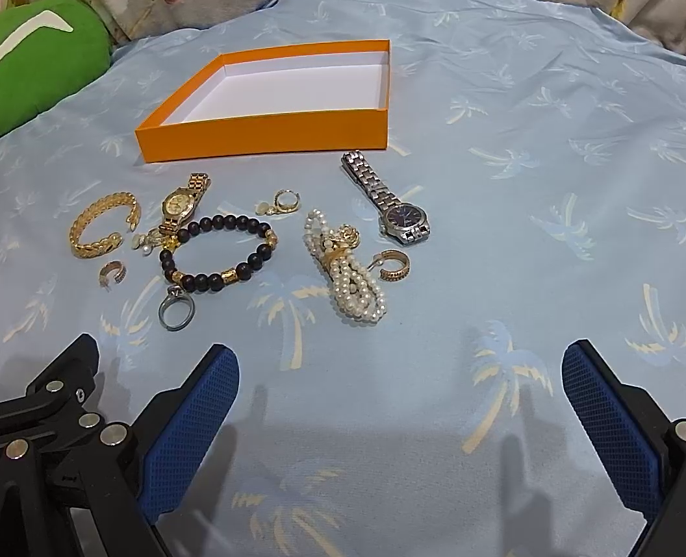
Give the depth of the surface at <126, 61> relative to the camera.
19.5 in.
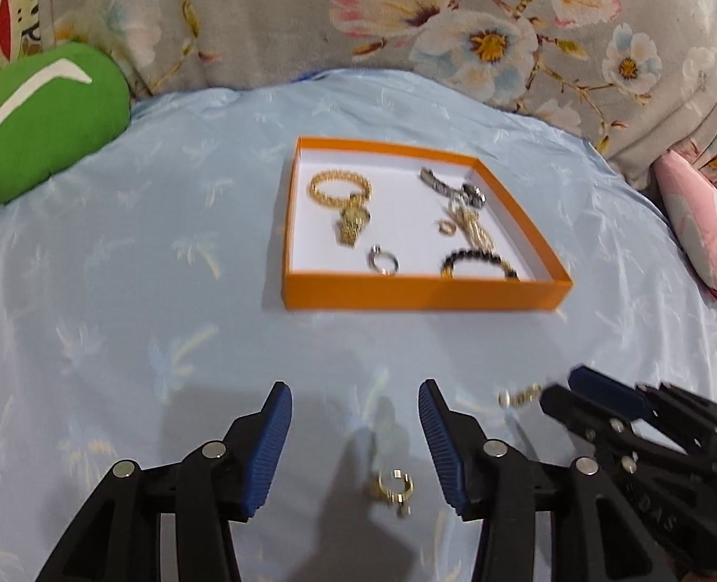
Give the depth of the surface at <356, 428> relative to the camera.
5.8 in.
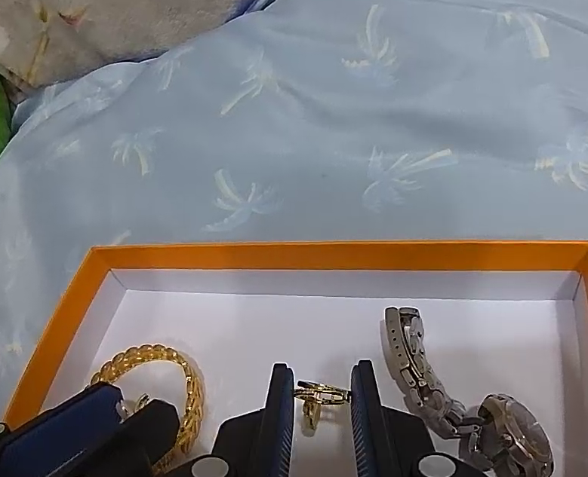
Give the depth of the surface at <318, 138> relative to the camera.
9.7 in.
